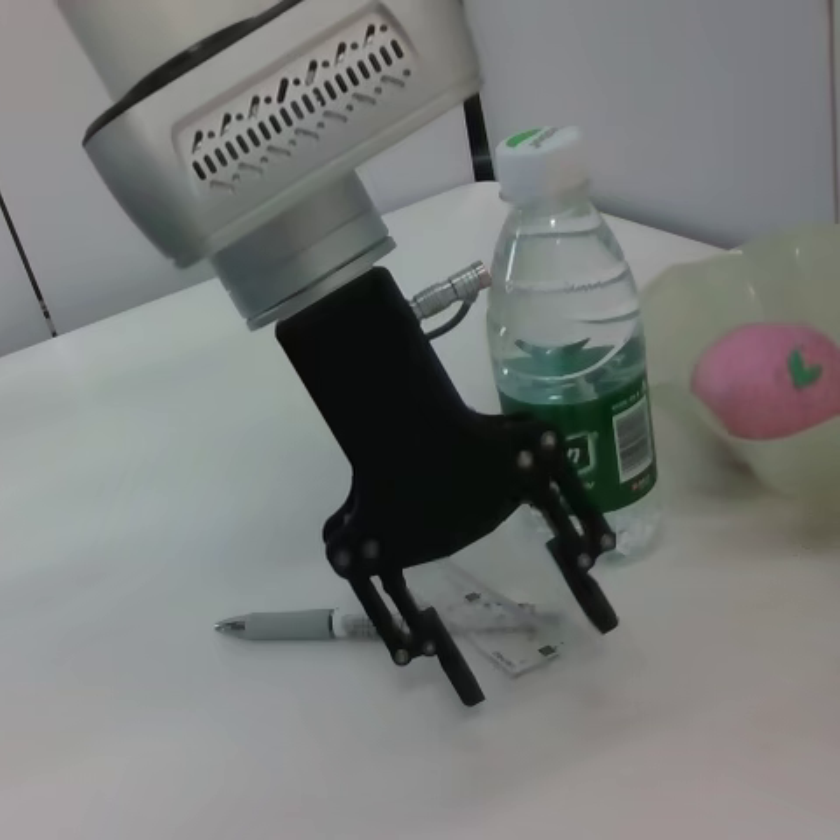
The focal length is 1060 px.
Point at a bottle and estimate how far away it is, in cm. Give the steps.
Position in the image: (576, 368)
Opposite edges: (490, 352), (643, 337)
Size in the image = sqrt((643 - 490)^2 + (352 - 337)^2) = 154 px
True size: about 5.8 cm
Depth = focal length * true size / size in the image = 1060 * 5.8 / 154 = 39.9 cm
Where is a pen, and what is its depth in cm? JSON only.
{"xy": [289, 623], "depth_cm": 45.5}
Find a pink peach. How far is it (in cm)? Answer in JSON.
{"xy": [765, 378], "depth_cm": 45.3}
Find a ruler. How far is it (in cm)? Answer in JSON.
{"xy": [508, 623], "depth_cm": 42.7}
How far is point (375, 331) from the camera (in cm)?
32.2
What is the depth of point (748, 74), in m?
0.635
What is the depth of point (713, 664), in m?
0.388
